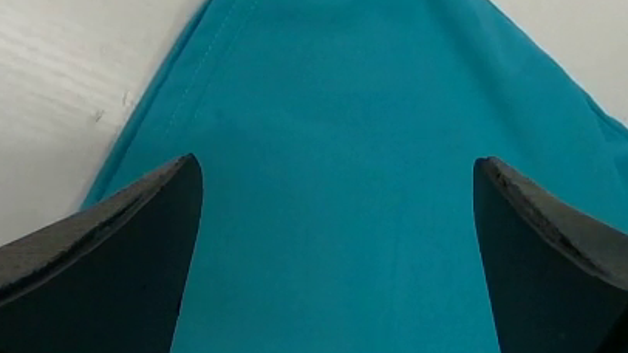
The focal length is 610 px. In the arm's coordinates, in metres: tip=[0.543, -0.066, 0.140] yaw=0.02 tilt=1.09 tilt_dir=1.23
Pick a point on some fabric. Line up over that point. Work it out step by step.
Fabric: at (339, 84)
Where the gripper would land: (189, 162)
Gap right in the image: about 0.070 m
Gap up in the image: about 0.037 m
Image right, in the arm's axes = (cos(yaw), sin(yaw)) = (cos(0.02), sin(0.02)) = (1.000, 0.020)
Image up, in the arm's axes = (-sin(yaw), cos(yaw)) = (-0.020, 1.000)
Move = gap right * image right + gap up * image up = 0.070 * (1.000, 0.020) + 0.037 * (-0.020, 1.000) = (0.069, 0.038) m
Target = tip + move = (0.543, -0.066) + (0.069, 0.038) = (0.612, -0.028) m
Length of the move = sqrt(0.069^2 + 0.038^2) = 0.079 m
Lined up already (within 0.02 m)? 0.079 >= 0.02, so no
